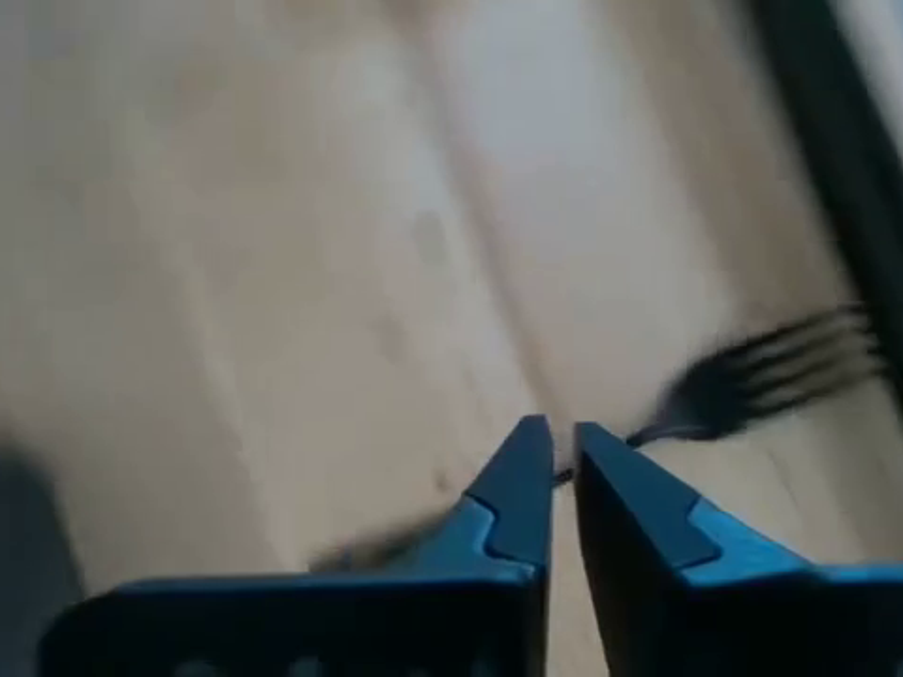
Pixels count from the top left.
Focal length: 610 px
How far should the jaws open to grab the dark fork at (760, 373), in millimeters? 22
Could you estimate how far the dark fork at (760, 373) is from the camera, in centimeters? 17.3
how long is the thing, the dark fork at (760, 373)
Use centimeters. 6.9
